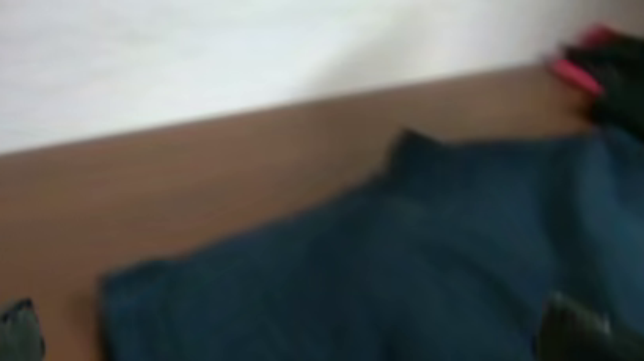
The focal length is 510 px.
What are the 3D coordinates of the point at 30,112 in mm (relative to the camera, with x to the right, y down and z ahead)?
(-334, -78, 560)

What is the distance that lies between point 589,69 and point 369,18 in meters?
0.36

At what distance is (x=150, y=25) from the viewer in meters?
0.57

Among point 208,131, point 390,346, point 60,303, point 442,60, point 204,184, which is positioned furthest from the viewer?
point 442,60

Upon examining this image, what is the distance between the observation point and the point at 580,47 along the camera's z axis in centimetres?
82.7

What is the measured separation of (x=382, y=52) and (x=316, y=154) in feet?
0.77

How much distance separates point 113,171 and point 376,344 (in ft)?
1.14

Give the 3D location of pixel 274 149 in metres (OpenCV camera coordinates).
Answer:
(-0.057, -0.036, 0.597)

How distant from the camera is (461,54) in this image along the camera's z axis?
806 millimetres

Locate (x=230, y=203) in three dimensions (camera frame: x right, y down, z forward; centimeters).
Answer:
(-9.1, 2.2, 49.9)

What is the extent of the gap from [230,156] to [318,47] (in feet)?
0.69

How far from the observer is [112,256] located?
0.43 m

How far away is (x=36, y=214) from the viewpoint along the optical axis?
1.553 ft

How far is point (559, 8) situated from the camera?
85.1cm

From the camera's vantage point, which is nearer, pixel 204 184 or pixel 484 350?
pixel 484 350

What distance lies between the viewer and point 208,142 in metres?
0.61

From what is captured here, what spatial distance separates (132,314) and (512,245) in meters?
0.30

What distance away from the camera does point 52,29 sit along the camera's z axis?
527 mm

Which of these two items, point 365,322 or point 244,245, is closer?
point 365,322

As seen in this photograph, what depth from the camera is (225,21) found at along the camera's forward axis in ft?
2.00

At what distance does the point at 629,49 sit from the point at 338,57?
1.491 feet

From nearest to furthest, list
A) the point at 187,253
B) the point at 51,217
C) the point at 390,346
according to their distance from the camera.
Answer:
1. the point at 390,346
2. the point at 187,253
3. the point at 51,217

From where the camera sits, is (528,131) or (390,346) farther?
(528,131)
